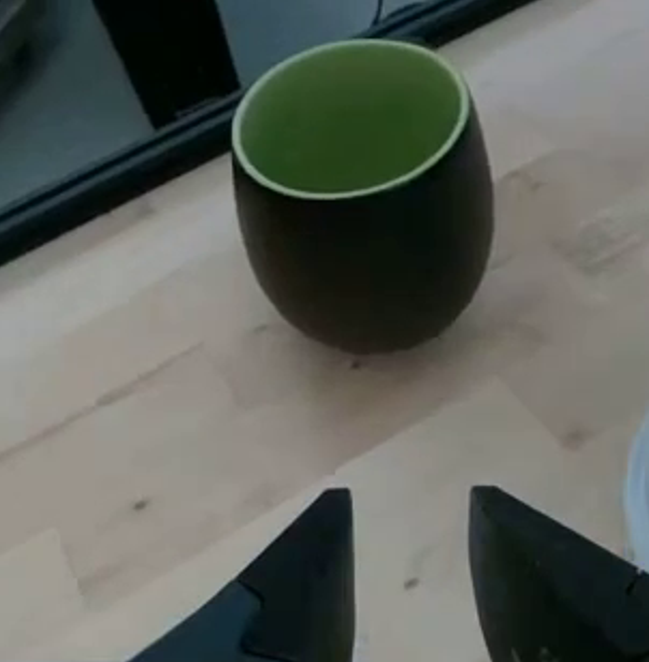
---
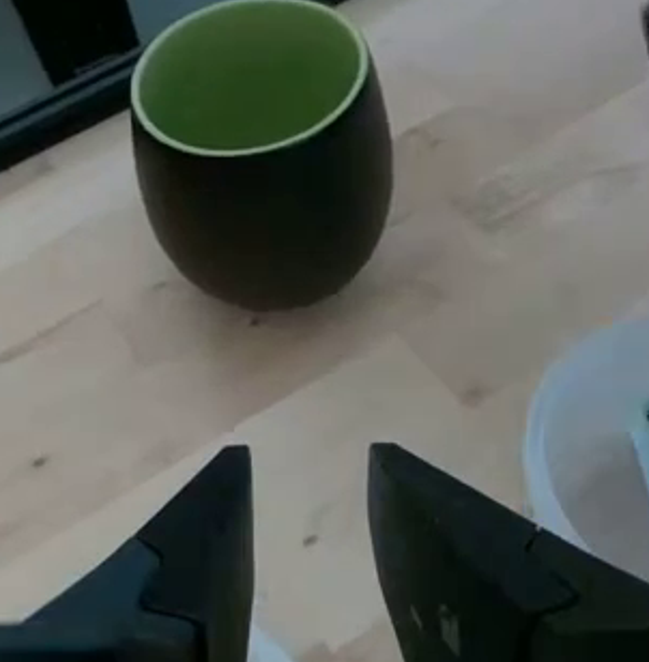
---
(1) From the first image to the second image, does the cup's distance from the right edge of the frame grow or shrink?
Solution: grow
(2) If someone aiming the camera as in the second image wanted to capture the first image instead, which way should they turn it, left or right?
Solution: left
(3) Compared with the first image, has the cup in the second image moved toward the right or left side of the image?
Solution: left
